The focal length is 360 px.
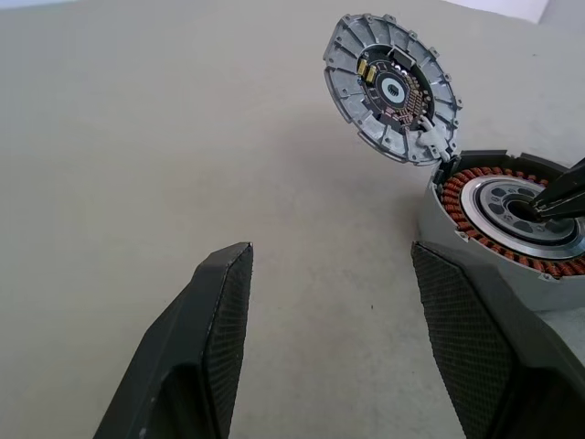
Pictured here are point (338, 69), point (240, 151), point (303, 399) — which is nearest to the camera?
point (303, 399)

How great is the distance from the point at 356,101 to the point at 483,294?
0.425 ft

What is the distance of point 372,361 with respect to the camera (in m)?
0.140

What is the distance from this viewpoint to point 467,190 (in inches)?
7.18

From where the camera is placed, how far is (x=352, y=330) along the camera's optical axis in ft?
0.490

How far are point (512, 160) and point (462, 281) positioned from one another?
6.34 inches

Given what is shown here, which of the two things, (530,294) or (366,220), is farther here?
(366,220)

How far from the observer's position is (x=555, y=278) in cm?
14.1

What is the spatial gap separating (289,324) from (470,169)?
0.133 meters

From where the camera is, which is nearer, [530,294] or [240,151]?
[530,294]

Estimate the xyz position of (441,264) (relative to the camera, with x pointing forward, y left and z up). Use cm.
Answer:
(8.5, -3.5, -1.0)

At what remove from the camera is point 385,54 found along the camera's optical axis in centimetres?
20.3

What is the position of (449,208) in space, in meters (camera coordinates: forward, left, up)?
(0.173, -0.075, 0.006)

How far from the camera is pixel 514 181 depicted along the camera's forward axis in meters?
0.190

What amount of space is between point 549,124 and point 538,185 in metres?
0.136

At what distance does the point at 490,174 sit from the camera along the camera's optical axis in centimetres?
19.6

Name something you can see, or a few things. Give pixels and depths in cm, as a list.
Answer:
- housing (497, 229): 16.3 cm

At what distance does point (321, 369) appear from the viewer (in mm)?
137
